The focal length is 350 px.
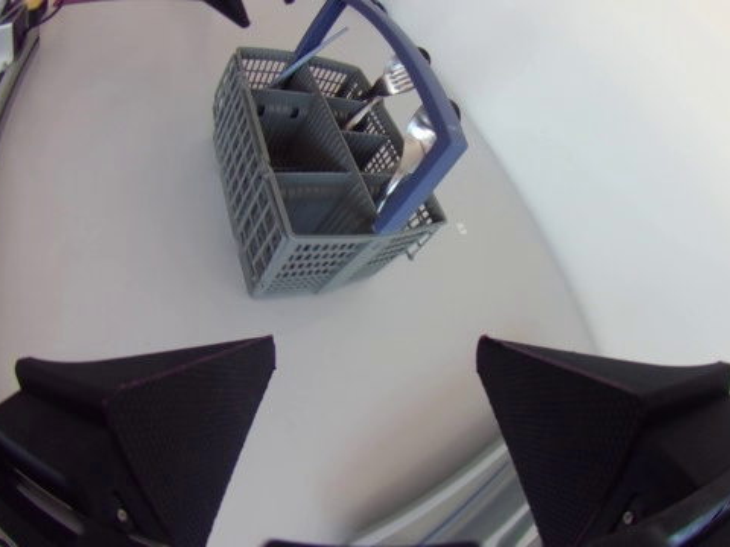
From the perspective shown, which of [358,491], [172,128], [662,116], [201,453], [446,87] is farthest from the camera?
[446,87]

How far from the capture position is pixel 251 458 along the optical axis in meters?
0.237

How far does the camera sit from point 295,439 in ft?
0.862

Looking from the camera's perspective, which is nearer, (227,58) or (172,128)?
(172,128)

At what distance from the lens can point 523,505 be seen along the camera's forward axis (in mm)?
279

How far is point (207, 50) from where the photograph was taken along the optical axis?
0.406 m

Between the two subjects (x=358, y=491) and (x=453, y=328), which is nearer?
(x=358, y=491)

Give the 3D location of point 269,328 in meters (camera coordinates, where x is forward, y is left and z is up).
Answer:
(0.296, 0.084, -0.050)

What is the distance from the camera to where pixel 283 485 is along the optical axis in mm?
239

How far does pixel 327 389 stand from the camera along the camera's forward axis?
298mm

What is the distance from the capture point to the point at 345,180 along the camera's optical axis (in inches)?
10.55

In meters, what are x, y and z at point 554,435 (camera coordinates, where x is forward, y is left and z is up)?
(0.066, -0.044, -0.039)

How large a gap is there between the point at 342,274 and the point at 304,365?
8.9cm

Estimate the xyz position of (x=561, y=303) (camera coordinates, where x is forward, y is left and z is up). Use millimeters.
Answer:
(585, -375, -61)

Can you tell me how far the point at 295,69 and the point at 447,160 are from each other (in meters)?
0.209

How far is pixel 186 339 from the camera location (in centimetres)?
25.3

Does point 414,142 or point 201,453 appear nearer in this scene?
point 201,453

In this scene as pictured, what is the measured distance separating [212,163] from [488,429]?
0.439 m

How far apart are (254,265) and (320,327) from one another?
90 mm

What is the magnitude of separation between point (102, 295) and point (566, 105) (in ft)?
2.625

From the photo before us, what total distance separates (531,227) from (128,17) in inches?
34.09

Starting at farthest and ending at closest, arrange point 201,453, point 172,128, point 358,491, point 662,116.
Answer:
point 662,116, point 172,128, point 358,491, point 201,453

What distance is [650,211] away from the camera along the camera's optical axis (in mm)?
477
